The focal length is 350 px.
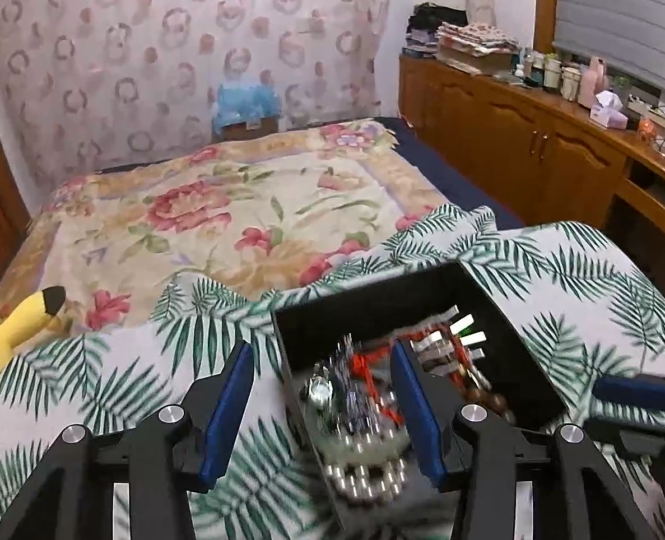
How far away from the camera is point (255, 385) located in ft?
0.717

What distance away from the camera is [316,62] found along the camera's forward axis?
1711mm

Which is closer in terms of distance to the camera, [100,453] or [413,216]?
[100,453]

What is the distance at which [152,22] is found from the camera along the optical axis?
1.252 meters

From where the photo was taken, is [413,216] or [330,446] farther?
[413,216]

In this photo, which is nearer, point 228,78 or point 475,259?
point 475,259

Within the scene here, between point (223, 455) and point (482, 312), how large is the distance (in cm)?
17.9

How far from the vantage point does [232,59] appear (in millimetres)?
1572

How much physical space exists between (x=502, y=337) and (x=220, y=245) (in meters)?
0.710

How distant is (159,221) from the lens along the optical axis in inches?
34.66

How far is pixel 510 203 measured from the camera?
1.424 metres

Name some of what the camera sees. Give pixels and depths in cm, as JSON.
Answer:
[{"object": "floral bedspread", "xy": [235, 217], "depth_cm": 88.4}, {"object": "box", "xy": [509, 357], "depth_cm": 18.4}]

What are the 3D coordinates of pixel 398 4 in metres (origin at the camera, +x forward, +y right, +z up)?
(1.606, 0.411, 1.599)

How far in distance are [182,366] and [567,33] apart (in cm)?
203.0

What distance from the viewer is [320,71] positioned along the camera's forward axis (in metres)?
1.747

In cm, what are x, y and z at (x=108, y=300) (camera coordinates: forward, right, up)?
(63.4, -48.6, -6.9)

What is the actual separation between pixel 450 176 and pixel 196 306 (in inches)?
33.88

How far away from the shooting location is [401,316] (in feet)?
0.756
